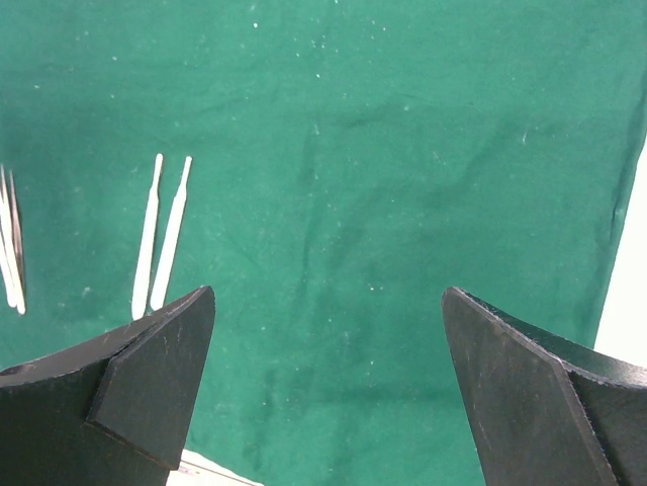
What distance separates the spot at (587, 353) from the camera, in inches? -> 3.3 inches
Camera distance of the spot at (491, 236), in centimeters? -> 23.9 centimeters
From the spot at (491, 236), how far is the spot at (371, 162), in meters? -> 0.087 meters
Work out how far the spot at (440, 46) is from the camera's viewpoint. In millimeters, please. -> 238 millimeters
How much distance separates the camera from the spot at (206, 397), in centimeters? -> 31.2 centimeters
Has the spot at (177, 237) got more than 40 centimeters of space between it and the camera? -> No
